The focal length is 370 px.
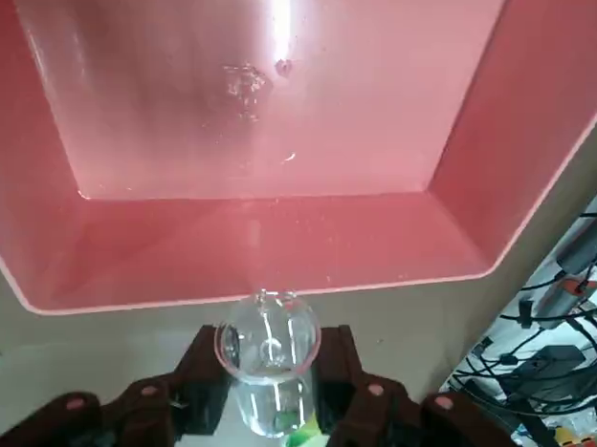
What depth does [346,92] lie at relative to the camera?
0.888 ft

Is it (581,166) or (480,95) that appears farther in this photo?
(581,166)

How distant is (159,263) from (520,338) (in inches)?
25.34

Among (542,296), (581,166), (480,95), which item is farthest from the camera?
(542,296)

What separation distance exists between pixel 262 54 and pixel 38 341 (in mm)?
379

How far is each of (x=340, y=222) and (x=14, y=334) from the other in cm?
35.3

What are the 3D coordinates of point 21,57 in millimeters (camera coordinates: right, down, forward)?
(-155, -93, 206)

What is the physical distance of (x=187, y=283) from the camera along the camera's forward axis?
0.248 meters

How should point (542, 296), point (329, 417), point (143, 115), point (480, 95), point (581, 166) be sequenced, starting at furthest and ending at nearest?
point (542, 296)
point (581, 166)
point (480, 95)
point (143, 115)
point (329, 417)

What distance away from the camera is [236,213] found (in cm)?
30.2

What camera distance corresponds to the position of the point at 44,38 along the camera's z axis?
212mm

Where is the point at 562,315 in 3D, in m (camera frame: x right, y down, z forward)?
(0.398, 0.140, 0.553)

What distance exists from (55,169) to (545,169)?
1.045 ft

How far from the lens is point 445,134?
1.030 ft

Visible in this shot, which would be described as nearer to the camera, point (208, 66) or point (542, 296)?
point (208, 66)

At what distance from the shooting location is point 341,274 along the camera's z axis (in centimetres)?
27.0

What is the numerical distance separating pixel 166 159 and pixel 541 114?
0.257m

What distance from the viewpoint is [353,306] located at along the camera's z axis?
1.540 ft

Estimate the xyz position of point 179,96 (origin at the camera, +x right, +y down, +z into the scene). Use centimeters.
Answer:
(-8.0, -8.5, 24.9)

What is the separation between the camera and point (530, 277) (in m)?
0.516

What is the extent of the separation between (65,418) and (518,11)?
314mm

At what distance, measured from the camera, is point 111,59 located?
22.6cm

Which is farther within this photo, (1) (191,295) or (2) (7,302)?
(2) (7,302)
